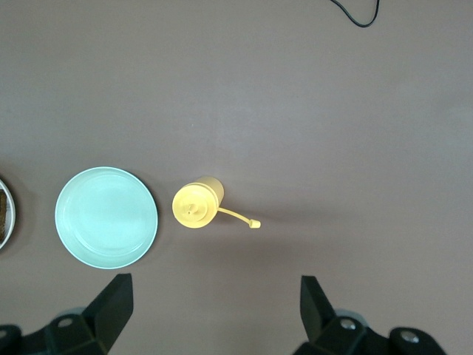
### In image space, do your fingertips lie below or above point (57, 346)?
above

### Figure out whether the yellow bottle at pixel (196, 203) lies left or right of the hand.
left

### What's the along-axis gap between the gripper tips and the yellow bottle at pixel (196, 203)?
23.0 cm

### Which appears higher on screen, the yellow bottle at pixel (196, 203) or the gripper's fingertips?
the yellow bottle at pixel (196, 203)

